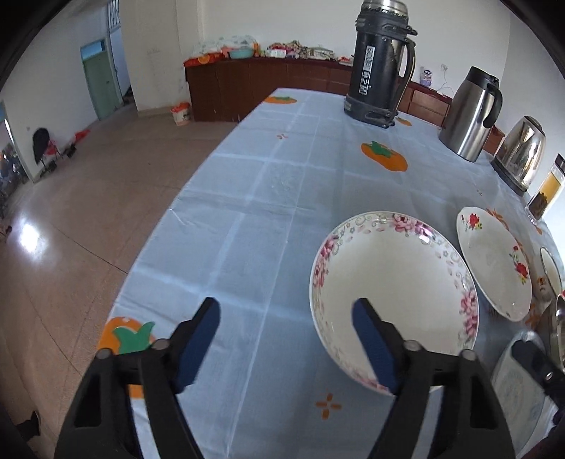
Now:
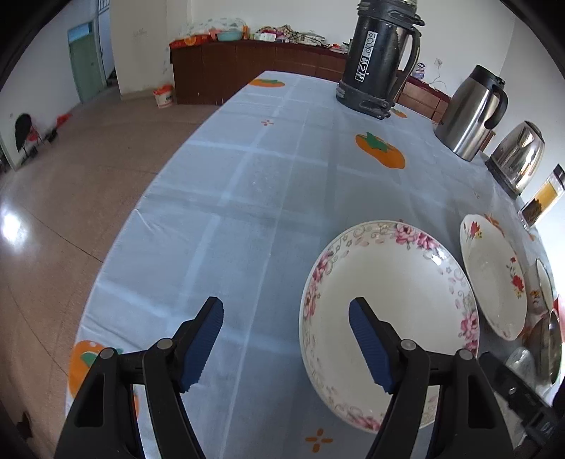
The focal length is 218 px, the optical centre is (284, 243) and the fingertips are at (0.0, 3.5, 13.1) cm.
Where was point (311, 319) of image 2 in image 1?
[320, 289]
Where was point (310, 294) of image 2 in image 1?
[319, 267]
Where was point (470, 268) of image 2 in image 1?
[469, 254]
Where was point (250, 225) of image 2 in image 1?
[270, 220]
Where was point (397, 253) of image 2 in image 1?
[396, 239]
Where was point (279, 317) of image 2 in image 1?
[294, 292]
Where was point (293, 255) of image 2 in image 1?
[306, 242]
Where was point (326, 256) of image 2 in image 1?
[332, 238]
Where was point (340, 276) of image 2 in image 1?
[345, 257]
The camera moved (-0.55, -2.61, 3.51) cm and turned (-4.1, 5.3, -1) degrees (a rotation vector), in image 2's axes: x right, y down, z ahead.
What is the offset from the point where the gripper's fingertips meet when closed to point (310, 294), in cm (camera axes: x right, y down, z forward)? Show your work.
Same point in image 1: (319, 267)
Lens distortion: small
Corrected for the turn = (319, 267) rotated by (4.1, -5.3, 1) degrees = (298, 252)
Parallax in y = 252 − 294 = -42 px
Pixels from centre = 252 − 243 = 9 px
Depth = (focal length × move down − pixels from centre × move ahead) ÷ parallax = (218 × (-2.61) − 9 × 3.51) ÷ (-42) = (-568.98 − 31.59) ÷ (-42) = -600.57 ÷ (-42) = 14.3 cm
Right of the camera ≈ 1.7 cm
Down from the camera ≈ 3.5 cm
Offset = (right, down, depth) − fingertips = (1.7, 3.5, 14.3) − (0.0, 3.5, 13.1) = (1.7, 0.0, 1.2) cm
Between the fingers? maybe
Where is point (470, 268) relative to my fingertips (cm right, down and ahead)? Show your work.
Same point in image 1: (469, 254)
Lens distortion: significant, but it mostly cancels in the depth
Corrected for the turn = (469, 254) rotated by (4.1, -5.3, 1) degrees = (436, 241)
Parallax in x = 436 − 470 = -34 px
Pixels from centre = 436 − 284 = 152 px
Depth = (focal length × move right − pixels from centre × move ahead) ÷ parallax = (218 × (-0.55) − 152 × 3.51) ÷ (-34) = (-119.9 − 533.52) ÷ (-34) = -653.42 ÷ (-34) = 19.2 cm
Right of the camera ≈ 22.7 cm
Down from the camera ≈ 3.0 cm
Offset = (right, down, depth) − fingertips = (22.7, 3.0, 19.2) − (0.0, 3.5, 13.1) = (22.7, -0.5, 6.1) cm
Between the fingers? no
